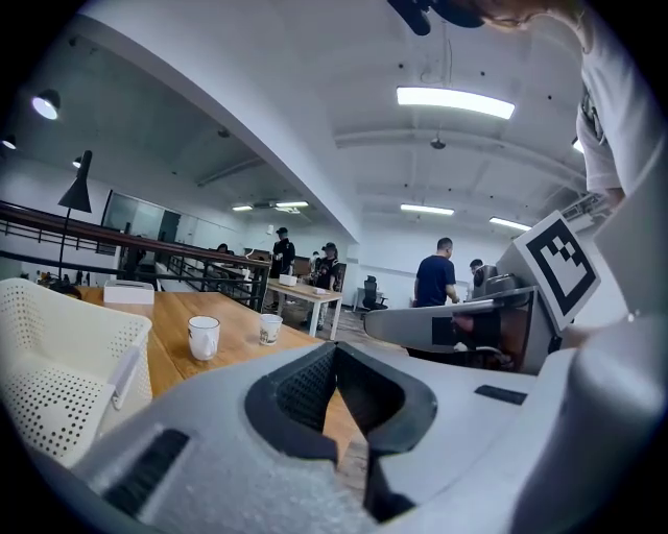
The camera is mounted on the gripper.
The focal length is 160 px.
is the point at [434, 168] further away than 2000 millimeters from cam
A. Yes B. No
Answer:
A
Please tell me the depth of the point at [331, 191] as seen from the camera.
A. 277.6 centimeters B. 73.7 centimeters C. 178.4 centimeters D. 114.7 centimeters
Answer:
A
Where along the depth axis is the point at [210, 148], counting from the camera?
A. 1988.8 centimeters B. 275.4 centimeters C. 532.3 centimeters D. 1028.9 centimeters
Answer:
B
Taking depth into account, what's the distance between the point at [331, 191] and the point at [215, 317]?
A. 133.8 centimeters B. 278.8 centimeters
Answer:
B
